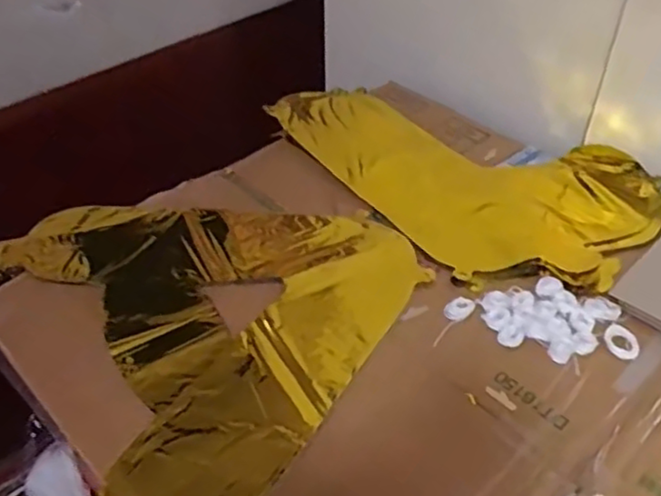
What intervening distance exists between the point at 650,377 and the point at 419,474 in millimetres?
209

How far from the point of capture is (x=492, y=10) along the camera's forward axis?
848 mm

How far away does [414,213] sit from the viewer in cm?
68.7

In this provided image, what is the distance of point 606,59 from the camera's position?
27.12 inches

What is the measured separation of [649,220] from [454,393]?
0.30m

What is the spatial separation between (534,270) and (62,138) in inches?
26.24

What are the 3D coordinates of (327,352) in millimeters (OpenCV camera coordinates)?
(-3, 86, 561)

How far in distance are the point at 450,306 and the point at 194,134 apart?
0.68 metres

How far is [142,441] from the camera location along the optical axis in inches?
19.92

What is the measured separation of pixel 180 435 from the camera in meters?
0.51

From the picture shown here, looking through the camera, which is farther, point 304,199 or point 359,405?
point 304,199

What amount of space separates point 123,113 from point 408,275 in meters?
0.58

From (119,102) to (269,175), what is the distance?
36.5 centimetres

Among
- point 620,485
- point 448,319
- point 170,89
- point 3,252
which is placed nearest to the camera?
point 620,485

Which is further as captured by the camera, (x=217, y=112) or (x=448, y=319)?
(x=217, y=112)

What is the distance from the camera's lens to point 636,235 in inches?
26.48

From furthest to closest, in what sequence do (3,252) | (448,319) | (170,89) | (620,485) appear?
(170,89), (3,252), (448,319), (620,485)

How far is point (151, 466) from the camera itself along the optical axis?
491 millimetres

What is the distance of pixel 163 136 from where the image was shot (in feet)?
3.62

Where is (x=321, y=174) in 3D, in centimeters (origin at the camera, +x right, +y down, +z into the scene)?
(-1.0, -8.1, 74.9)

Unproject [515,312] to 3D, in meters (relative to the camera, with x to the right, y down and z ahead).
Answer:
(0.159, 0.056, 0.587)

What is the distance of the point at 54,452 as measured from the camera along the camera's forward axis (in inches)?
35.24

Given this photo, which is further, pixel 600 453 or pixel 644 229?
pixel 644 229
